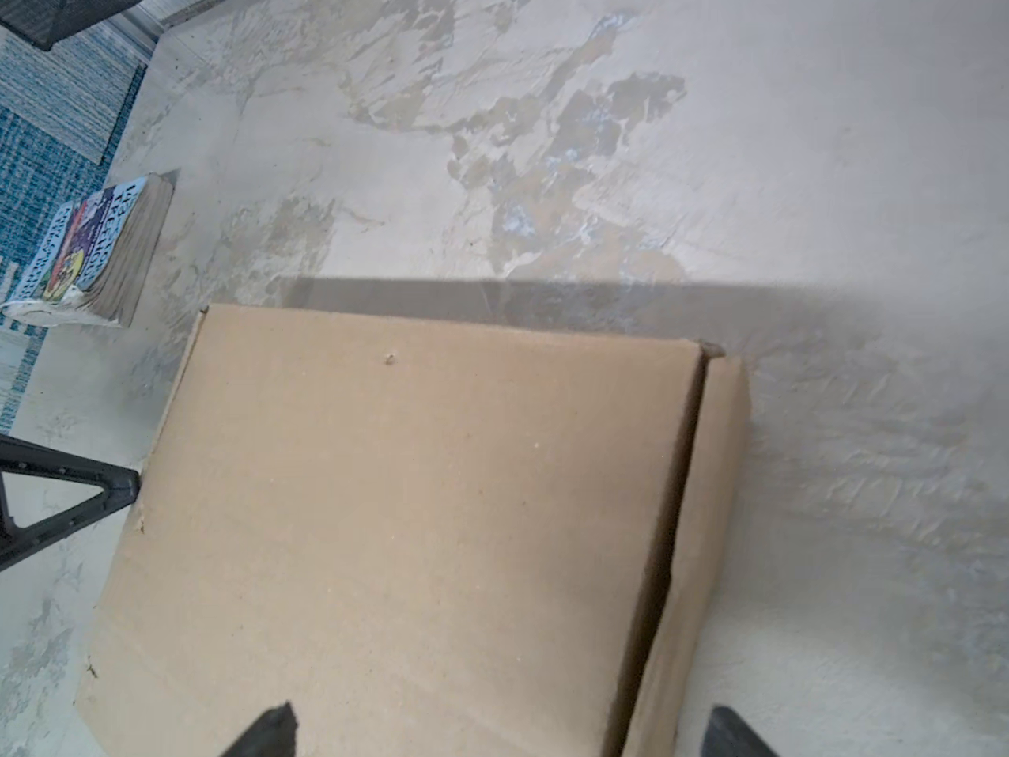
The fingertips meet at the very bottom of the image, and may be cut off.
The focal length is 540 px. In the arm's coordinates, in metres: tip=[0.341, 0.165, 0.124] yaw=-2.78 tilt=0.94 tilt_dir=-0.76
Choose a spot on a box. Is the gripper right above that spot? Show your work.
Box: pixel (422, 543)
Going straight down, the gripper lands at: (599, 711)
Error right in the picture ≈ -0.059 m
Error up in the picture ≈ 0.046 m
Picture right, in the arm's axes = (cos(yaw), sin(yaw)) = (cos(-2.78), sin(-2.78)) = (-0.935, -0.354)
Picture up, in the arm's axes = (-sin(yaw), cos(yaw)) = (0.354, -0.935)
Move = error right × picture right + error up × picture up = -0.059 × (-0.935, -0.354) + 0.046 × (0.354, -0.935) = (0.071, -0.022) m
Goal = tip + move = (0.341, 0.165) + (0.071, -0.022) = (0.412, 0.143) m
Length of the move = √(0.071² + (-0.022)²) = 0.074 m
Lined up (within 0.02 m)? 0.074 ≥ 0.02, so no
